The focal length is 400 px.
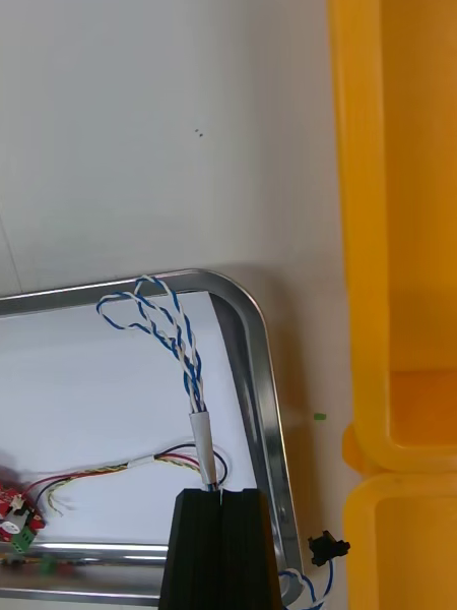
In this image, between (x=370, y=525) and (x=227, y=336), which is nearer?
(x=370, y=525)

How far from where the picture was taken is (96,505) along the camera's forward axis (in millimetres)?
322

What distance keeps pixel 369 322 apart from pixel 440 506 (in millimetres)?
182

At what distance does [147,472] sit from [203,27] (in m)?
0.291

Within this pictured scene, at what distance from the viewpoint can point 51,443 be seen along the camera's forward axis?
0.309m

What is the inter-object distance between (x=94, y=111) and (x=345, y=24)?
0.147 metres

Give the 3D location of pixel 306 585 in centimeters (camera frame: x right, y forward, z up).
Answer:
(6.1, 31.4, -22.1)

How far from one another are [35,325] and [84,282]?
0.174 ft

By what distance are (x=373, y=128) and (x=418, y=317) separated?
0.124 metres

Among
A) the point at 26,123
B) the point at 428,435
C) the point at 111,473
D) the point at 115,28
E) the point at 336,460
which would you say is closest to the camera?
the point at 428,435

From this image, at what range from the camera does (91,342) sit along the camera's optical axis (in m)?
0.274

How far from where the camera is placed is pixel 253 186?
0.742 ft

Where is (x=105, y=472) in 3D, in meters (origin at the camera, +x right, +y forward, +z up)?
(-0.096, 0.309, -0.130)

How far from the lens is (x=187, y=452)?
0.290m

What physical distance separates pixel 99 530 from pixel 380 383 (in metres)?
0.278

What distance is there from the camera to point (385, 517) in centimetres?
28.0

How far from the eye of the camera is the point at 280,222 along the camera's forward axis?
0.230 meters

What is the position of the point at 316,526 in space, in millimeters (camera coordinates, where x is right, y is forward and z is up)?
(65, 295, -164)

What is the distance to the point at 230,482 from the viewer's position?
0.959ft

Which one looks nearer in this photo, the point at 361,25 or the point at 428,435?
the point at 361,25

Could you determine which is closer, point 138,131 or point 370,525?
point 370,525

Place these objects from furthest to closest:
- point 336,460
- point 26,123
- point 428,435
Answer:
1. point 336,460
2. point 26,123
3. point 428,435

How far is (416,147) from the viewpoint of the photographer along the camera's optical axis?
0.205 meters
